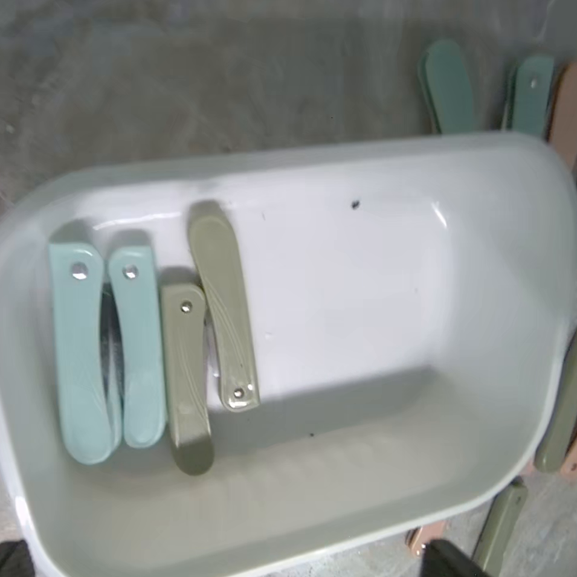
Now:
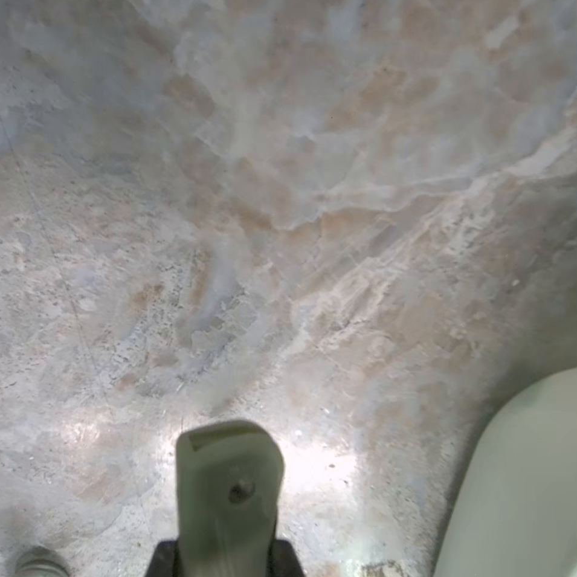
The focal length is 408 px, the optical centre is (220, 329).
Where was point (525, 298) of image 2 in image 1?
[26, 142]
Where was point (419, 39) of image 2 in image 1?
out of view
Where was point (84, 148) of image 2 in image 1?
out of view
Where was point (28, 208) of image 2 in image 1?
out of view
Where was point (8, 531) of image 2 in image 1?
out of view
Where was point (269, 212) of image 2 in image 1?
out of view
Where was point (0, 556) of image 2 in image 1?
out of view
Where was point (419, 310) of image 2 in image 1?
out of view
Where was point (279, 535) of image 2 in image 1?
out of view
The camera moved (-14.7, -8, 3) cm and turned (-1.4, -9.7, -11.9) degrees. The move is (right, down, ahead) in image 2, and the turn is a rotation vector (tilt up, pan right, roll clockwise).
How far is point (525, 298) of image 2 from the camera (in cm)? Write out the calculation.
In image 1: (26, 142)
Lens distortion: small, but non-square pixels can throw off triangulation
Estimated depth ≈ 15.0 cm
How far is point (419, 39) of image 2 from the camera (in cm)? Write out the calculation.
In image 1: out of view, so can't triangulate
Estimated depth ≈ 12.4 cm
